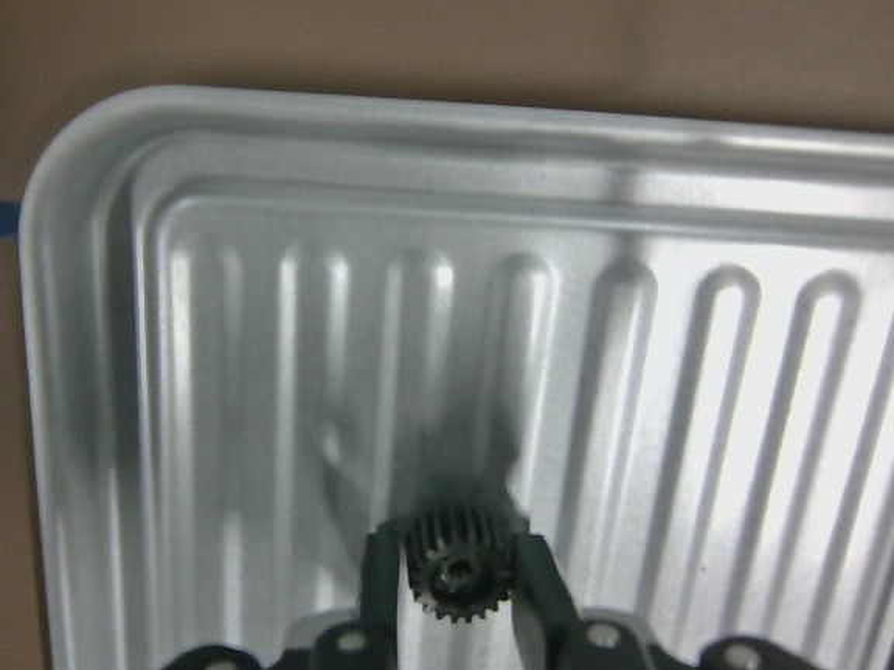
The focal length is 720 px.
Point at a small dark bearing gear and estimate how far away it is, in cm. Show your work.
Location: (457, 548)
Opposite edges: (458, 506), (458, 619)
Size in the image = 619 - 506 = 113 px
True size ≈ 2.2 cm
Depth = focal length × true size / size in the image = 720 × 2.2 / 113 = 14.0 cm
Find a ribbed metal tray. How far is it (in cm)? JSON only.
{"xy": [312, 312], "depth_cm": 14.2}
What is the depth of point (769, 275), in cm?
14.1
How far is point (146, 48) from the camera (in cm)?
13.0
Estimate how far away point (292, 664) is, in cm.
11.4
